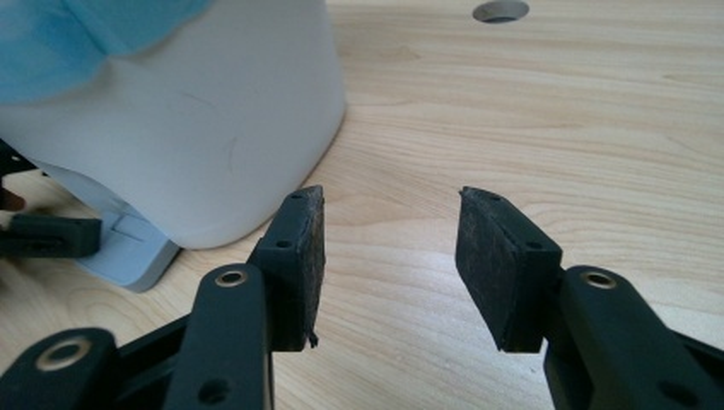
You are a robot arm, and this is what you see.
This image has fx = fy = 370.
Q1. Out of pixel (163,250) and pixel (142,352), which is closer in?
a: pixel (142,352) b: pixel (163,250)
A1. a: pixel (142,352)

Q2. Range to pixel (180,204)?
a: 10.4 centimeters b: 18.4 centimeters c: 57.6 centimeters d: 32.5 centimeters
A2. b: 18.4 centimeters

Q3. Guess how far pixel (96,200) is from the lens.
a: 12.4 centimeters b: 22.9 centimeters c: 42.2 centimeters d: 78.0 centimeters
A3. b: 22.9 centimeters

